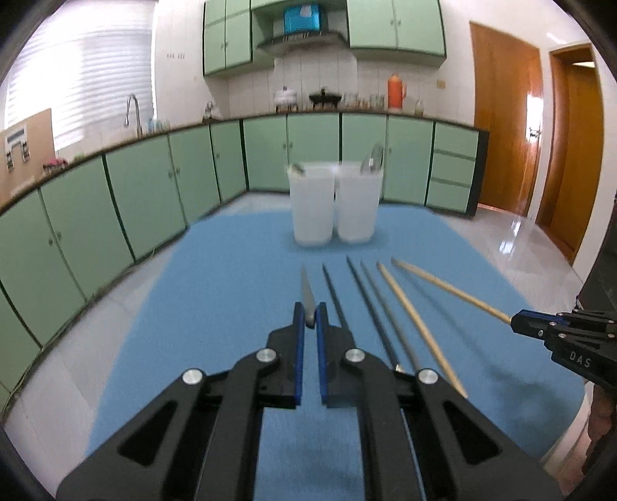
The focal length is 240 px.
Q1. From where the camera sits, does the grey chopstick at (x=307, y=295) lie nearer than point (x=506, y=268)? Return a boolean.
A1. True

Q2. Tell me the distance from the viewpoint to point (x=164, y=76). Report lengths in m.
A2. 1.388 m

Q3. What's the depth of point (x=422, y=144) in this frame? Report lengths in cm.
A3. 152.3 cm

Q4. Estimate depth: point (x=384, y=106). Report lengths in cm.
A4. 158.1 cm

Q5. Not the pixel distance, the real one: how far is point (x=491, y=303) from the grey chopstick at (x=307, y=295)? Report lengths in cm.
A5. 28.8 cm

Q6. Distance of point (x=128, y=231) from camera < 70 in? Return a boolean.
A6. True

